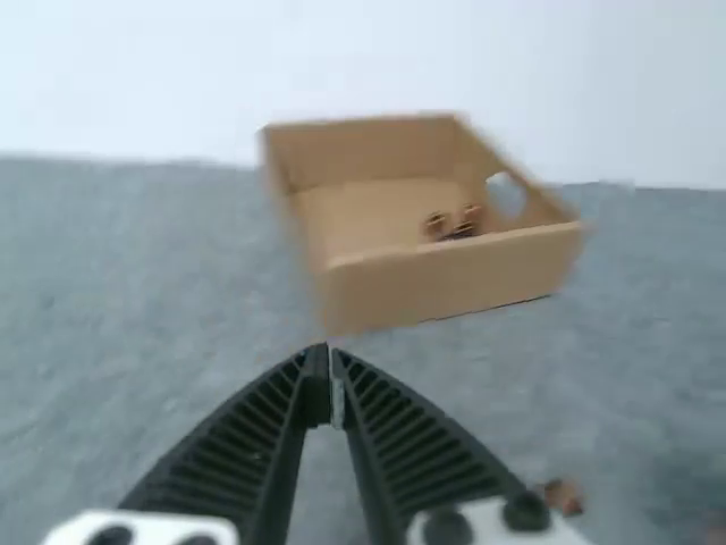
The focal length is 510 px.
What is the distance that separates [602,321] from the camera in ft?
1.235

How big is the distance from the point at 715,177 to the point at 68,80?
64.6 cm

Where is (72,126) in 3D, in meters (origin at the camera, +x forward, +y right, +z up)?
(0.463, -0.261, 0.132)

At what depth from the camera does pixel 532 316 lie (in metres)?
0.373

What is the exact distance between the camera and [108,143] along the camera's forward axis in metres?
0.476

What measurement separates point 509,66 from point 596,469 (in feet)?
1.131

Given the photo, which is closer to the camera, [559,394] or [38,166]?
[559,394]

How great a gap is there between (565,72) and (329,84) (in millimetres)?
216

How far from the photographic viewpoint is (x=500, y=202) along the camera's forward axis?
17.57 inches

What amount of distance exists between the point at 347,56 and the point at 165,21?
0.150m

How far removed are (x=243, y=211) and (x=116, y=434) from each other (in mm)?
219

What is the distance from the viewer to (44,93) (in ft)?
1.452

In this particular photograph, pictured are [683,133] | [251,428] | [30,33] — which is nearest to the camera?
[251,428]

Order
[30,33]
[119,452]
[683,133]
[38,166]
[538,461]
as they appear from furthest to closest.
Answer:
[683,133] > [38,166] > [30,33] > [538,461] > [119,452]

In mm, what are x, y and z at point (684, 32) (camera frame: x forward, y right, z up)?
(455, 288, 214)

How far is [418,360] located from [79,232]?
0.894ft

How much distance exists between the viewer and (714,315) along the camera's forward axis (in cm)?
39.5

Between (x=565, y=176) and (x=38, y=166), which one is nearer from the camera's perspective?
(x=38, y=166)

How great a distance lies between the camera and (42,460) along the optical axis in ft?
0.827

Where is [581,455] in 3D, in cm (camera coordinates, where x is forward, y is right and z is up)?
(28.8, 12.3, -10.2)

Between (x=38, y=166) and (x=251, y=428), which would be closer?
(x=251, y=428)

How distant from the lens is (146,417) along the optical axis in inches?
10.89

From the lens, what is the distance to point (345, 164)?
18.51 inches
